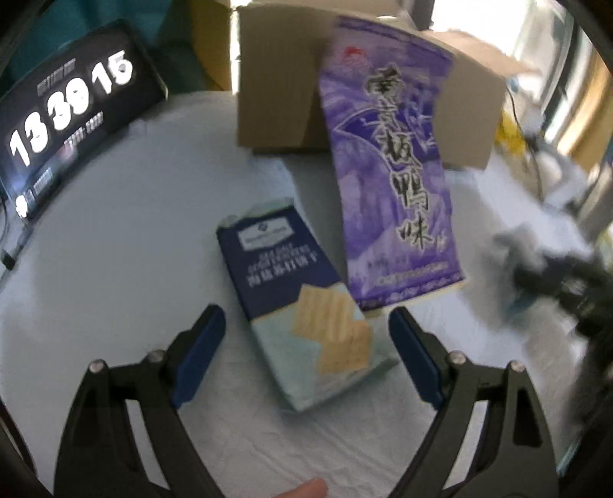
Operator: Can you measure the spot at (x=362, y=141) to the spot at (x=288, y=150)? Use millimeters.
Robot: approx. 87 millimeters
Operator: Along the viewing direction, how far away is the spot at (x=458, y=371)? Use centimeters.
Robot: approx. 6.1 centimeters
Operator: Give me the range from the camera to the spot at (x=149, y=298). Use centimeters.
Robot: approx. 11.3 centimeters
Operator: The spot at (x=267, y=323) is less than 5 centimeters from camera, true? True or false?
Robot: false
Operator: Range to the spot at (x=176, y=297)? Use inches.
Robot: approx. 4.6 inches
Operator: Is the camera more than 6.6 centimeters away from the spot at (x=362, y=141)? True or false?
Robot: true
